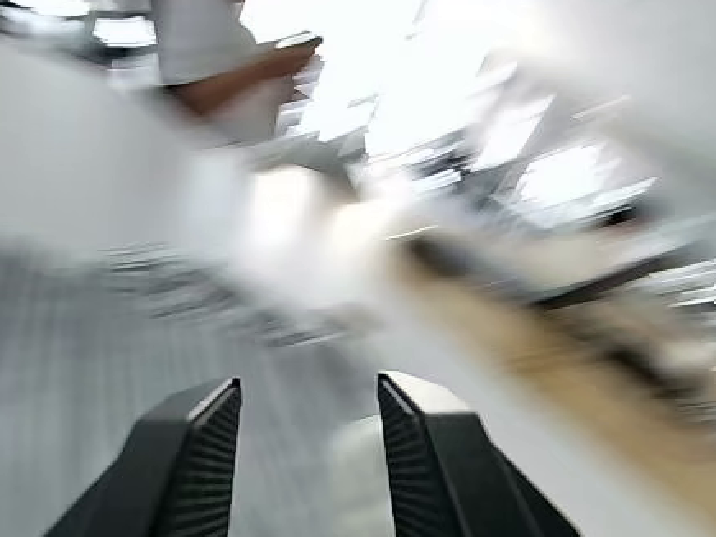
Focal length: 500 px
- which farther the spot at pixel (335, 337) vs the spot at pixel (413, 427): the spot at pixel (335, 337)
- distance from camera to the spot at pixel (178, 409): 77 millimetres
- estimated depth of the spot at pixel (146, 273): 321 millimetres
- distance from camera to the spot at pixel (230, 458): 88 millimetres
